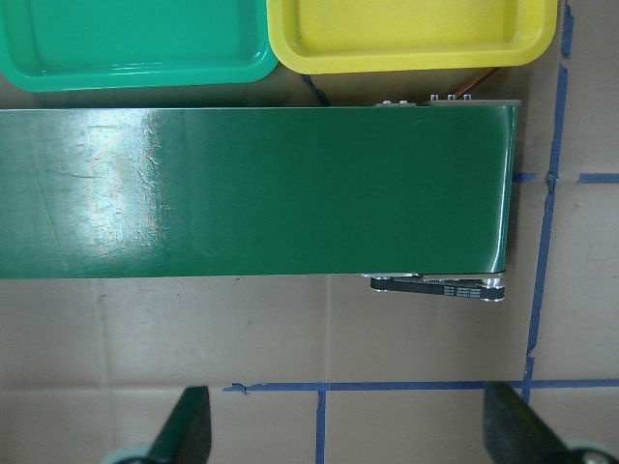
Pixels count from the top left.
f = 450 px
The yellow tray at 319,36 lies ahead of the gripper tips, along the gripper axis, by 11 inches.
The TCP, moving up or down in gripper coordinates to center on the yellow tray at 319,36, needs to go 9 inches up.
